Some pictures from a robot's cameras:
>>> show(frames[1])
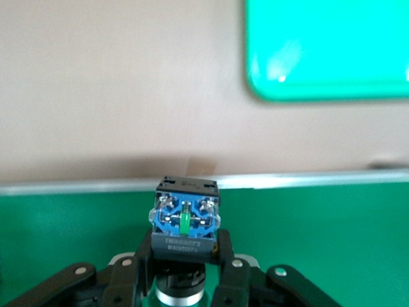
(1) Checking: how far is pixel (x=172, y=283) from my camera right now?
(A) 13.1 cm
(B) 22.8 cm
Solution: A
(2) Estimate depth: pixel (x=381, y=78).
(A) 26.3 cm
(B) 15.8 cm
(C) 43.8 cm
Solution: A
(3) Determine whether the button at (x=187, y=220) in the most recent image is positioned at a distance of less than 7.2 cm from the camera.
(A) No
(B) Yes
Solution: A
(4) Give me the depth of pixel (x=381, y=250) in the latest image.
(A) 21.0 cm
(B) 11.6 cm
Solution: A
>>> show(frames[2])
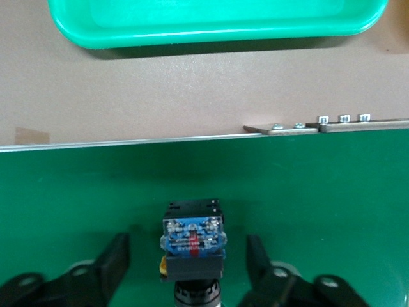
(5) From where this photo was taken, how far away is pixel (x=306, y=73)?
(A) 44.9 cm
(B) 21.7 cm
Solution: B
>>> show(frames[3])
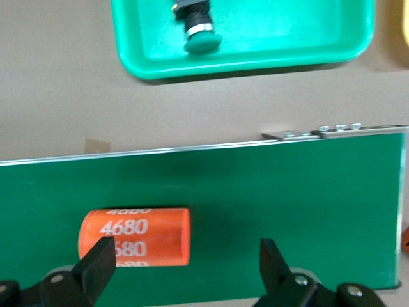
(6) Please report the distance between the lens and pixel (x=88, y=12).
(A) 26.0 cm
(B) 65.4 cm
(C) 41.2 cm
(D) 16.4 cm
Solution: A
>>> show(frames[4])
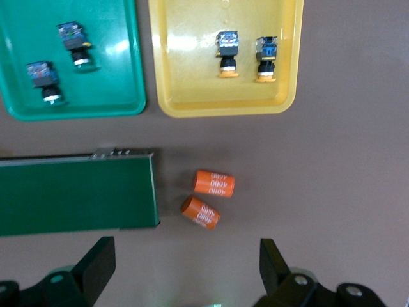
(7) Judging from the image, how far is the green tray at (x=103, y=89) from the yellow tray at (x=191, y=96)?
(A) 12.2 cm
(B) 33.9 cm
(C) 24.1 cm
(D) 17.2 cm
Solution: D
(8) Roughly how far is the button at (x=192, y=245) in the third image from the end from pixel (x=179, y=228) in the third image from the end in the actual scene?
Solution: 1.1 cm
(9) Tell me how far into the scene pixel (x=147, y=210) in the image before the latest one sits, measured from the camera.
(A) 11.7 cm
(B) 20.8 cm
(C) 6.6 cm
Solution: B
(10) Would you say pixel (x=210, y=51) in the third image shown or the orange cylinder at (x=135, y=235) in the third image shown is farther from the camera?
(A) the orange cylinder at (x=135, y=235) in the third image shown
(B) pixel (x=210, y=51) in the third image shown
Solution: B
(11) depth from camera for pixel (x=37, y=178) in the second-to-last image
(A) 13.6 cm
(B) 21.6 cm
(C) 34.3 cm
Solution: B
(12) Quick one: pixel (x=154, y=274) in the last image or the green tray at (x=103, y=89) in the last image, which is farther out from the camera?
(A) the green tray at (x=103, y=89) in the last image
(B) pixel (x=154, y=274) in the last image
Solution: B
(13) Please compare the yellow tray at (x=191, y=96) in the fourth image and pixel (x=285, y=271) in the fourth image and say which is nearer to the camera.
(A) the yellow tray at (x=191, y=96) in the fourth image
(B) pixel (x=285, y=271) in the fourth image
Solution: B
